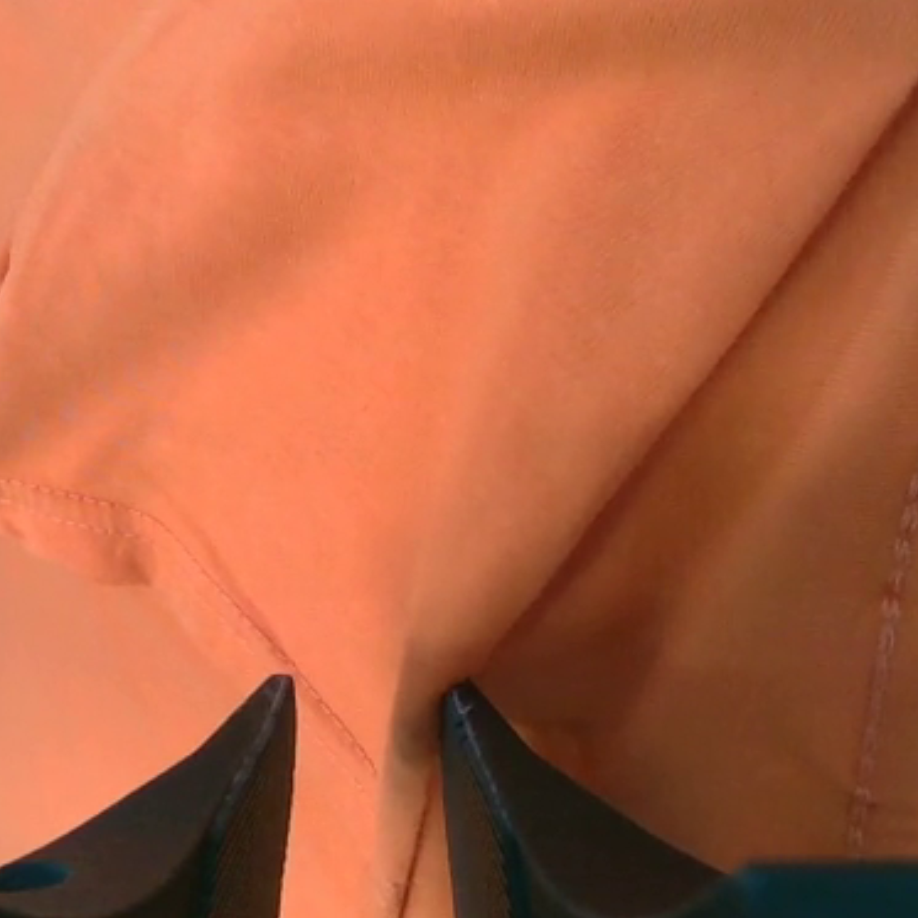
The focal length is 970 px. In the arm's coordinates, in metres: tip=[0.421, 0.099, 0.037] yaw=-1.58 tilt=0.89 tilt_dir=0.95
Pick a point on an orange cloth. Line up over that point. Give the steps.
Orange cloth: pixel (650, 350)
Where the gripper would land: (405, 674)
Error right in the picture ≈ 0.033 m
Error up in the picture ≈ 0.055 m
Picture right, in the arm's axes = (cos(yaw), sin(yaw)) = (cos(-1.58), sin(-1.58)) = (-0.009, -1.000)
Picture up, in the arm's axes = (-sin(yaw), cos(yaw)) = (1.000, -0.009)
Move = error right * picture right + error up * picture up = 0.033 * (-0.009, -1.000) + 0.055 * (1.000, -0.009) = (0.055, -0.033) m
Target = tip + move = (0.421, 0.099) + (0.055, -0.033) = (0.476, 0.066) m
Length of the move = sqrt(0.055^2 + (-0.033)^2) = 0.064 m
Lined up before moving (within 0.02 m)? 0.064 >= 0.02, so no
